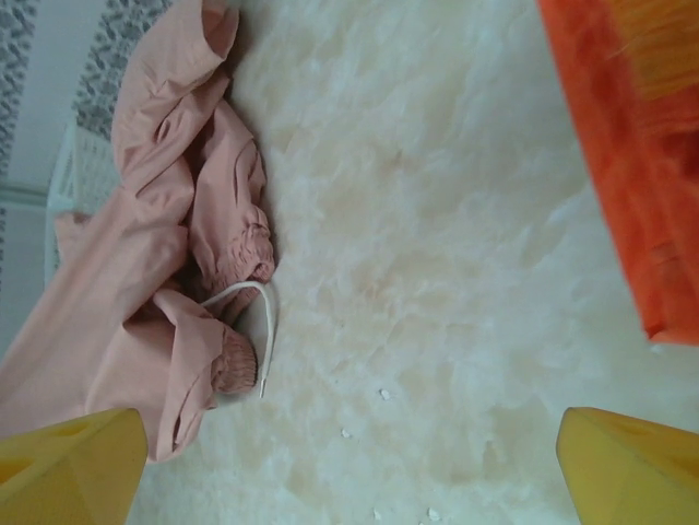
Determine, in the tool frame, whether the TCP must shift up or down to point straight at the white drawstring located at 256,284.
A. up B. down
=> B
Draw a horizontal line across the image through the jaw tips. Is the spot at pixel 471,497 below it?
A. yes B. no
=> A
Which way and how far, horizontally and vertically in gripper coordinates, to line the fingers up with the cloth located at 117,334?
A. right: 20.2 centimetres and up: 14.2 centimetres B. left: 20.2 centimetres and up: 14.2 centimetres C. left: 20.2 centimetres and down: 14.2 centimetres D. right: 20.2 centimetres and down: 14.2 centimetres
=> C
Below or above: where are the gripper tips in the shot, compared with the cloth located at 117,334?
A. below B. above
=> A
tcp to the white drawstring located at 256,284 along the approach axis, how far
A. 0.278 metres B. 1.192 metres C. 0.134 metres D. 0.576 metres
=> A
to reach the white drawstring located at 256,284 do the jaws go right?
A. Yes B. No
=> B
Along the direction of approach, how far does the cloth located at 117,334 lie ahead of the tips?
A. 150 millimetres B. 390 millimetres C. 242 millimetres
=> C
